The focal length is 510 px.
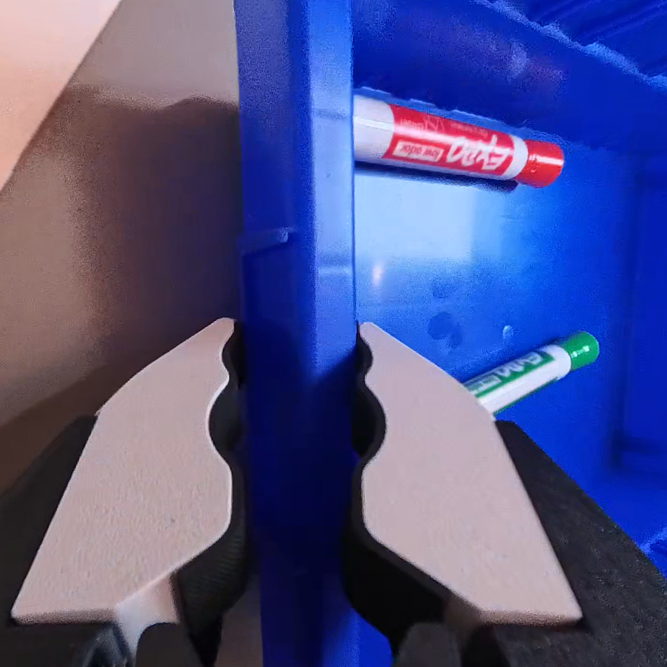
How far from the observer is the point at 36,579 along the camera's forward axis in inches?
2.43

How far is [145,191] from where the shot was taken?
15.2 cm

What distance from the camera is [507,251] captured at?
0.771ft

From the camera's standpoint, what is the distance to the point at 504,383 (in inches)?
8.45

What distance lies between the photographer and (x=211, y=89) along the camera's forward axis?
16.6 cm

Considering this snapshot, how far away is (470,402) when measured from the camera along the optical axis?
10.0 centimetres

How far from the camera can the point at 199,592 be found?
0.07 metres

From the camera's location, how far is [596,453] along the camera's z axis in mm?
306

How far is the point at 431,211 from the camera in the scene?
200 mm
